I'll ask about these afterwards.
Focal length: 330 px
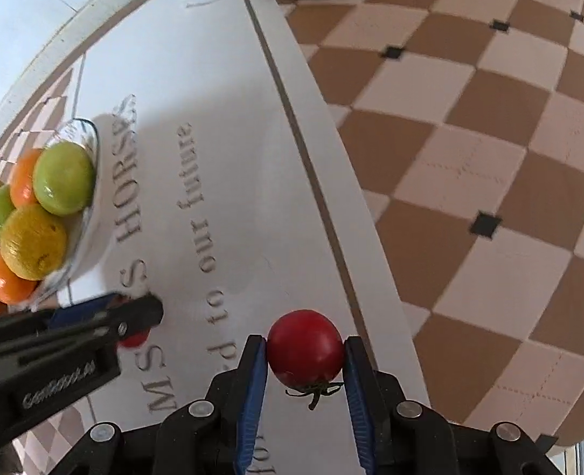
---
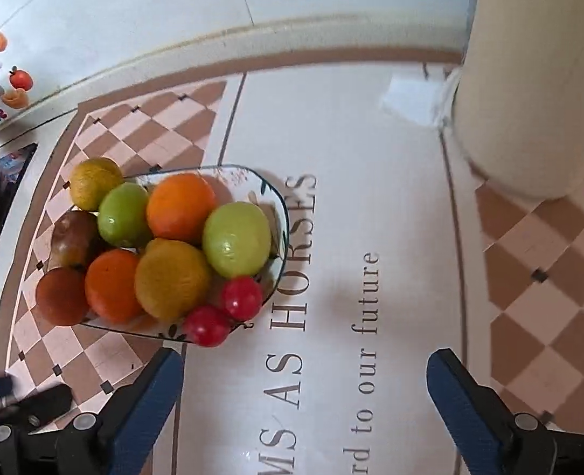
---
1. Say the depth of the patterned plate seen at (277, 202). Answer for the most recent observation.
approx. 267 millimetres
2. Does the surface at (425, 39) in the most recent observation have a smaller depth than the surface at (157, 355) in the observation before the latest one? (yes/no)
no
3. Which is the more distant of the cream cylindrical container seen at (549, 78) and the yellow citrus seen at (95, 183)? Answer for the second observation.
the yellow citrus
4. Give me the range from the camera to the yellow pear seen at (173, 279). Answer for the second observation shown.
approx. 219 millimetres
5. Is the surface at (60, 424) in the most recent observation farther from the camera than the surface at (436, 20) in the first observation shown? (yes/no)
yes
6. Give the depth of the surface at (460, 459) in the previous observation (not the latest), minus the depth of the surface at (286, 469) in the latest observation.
-146 millimetres
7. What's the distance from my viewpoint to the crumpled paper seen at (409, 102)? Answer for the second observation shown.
approx. 312 millimetres
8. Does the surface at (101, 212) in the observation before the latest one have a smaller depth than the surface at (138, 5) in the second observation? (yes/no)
yes
